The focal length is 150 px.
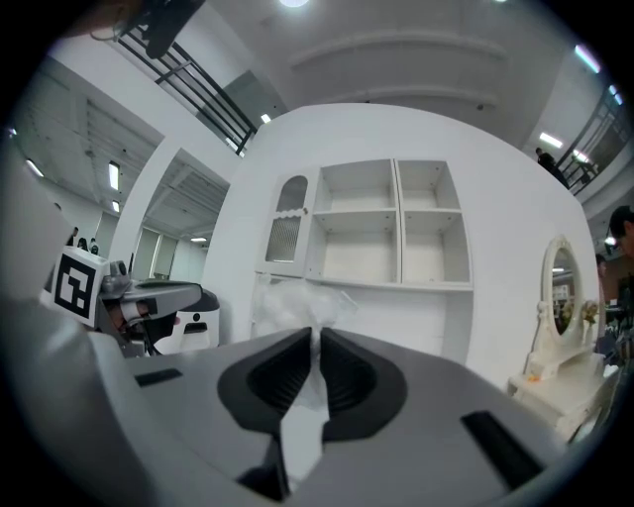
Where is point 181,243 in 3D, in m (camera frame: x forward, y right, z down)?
(4.855, -5.628, -0.460)

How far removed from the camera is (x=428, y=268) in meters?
0.671

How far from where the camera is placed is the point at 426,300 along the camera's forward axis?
63.8 centimetres

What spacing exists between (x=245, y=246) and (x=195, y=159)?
1.268 m

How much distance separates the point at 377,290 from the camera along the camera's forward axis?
744mm

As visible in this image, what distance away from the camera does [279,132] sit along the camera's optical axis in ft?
5.308

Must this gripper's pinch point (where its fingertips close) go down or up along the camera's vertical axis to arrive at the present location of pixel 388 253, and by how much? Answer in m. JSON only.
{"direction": "up", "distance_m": 0.060}

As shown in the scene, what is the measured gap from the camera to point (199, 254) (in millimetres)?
5402

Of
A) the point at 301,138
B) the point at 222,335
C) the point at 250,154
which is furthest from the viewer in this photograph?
the point at 250,154

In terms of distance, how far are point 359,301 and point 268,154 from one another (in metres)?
1.783

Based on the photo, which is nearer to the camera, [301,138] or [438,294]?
[438,294]

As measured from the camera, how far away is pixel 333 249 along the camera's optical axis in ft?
2.945

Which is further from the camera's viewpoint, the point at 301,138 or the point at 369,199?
the point at 301,138

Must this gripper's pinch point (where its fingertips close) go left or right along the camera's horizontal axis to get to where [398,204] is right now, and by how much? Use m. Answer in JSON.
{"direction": "right", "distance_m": 0.350}

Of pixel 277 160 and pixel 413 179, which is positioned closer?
pixel 413 179

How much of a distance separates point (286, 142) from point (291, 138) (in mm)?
75

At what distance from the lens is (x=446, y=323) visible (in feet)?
1.832

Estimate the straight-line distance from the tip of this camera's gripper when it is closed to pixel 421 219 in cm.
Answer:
70.6

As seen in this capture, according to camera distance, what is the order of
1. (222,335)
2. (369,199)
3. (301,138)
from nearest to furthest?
(369,199)
(222,335)
(301,138)

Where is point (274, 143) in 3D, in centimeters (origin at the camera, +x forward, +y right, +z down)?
(155.3, -54.0, -137.5)

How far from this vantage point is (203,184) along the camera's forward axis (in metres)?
1.883

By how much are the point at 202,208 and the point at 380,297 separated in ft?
11.888

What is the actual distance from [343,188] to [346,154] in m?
0.370

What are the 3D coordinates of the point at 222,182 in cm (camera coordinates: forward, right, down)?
(166.7, -127.7, -95.2)

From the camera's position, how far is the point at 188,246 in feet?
16.652

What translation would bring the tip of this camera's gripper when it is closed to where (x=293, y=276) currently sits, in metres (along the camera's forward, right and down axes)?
(0.553, -0.105, 0.048)

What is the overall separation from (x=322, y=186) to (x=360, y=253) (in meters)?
0.444
